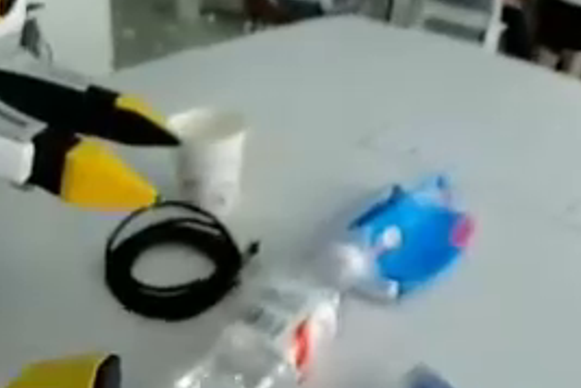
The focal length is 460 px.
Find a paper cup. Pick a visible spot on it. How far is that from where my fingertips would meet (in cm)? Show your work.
Where the fingertips would meet: at (387, 347), depth: about 12.8 cm
Paper cup: at (220, 125), depth: about 40.9 cm
Ahead = object depth - fingertip depth = 40.9 - 12.8 = 28.1 cm
Right of the fingertips: about -12.8 cm
Down from the fingertips: about -8.6 cm
Distance = sqrt(ahead^2 + right^2 + down^2) = sqrt(28.1^2 + (-12.8)^2 + (-8.6)^2) = 32.1 cm
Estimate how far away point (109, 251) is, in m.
0.324
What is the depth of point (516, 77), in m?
0.883
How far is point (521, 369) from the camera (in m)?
0.282
